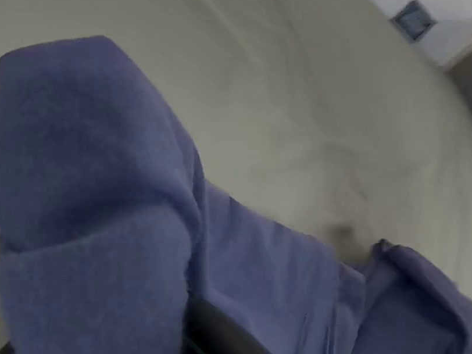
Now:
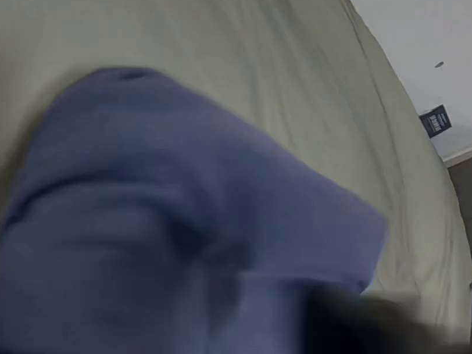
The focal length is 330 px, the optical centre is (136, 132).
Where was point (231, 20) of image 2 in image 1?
out of view
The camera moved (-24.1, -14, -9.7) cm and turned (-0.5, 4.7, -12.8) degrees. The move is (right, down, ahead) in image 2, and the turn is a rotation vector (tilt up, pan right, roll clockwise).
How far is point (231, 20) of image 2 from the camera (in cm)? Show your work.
Match in image 1: out of view, so can't triangulate
Depth by eye ≈ 30.1 cm
